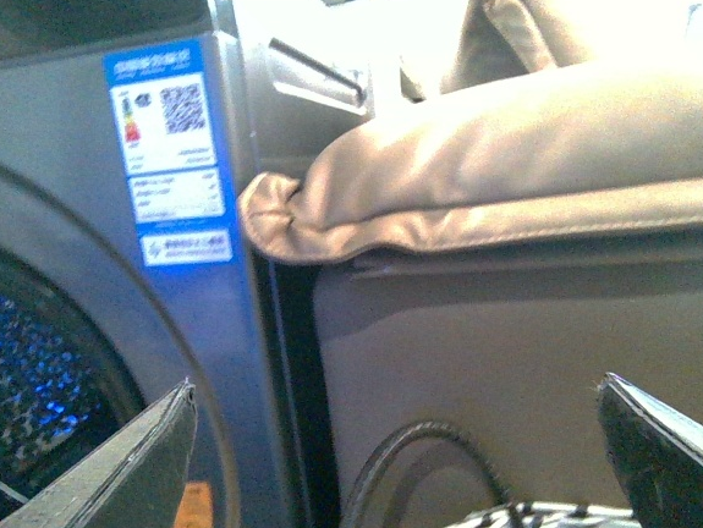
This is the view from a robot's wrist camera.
(1) Would you say pixel (300, 221) or pixel (214, 467) is farther from the camera? Reply in plain English.
Solution: When pixel (300, 221) and pixel (214, 467) are compared by camera distance, the farther is pixel (214, 467).
(2) How far does pixel (215, 16) sit from the machine @ (77, 226)? Reply in plain English.
Solution: Measured in 3D, the distance from the machine @ (77, 226) to pixel (215, 16) is 6.5 in.
(3) What depth does the camera see the machine @ (77, 226) at? Reply in plain English.
Solution: From the lens, the machine @ (77, 226) is about 12.9 in away.
(4) Verify: pixel (538, 314) has smaller depth from the camera than pixel (428, 504). (Y/N)
Solution: Y
